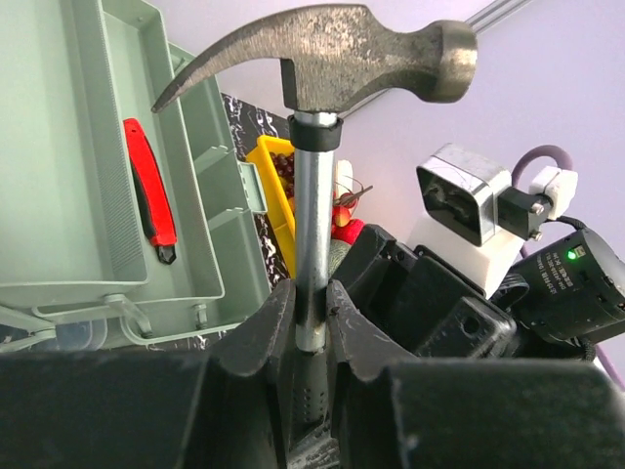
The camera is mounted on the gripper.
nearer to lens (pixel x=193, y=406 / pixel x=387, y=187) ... pixel x=193, y=406
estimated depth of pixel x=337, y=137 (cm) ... 11
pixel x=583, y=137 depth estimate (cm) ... 74
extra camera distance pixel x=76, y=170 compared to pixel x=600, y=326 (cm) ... 7
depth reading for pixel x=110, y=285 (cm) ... 23
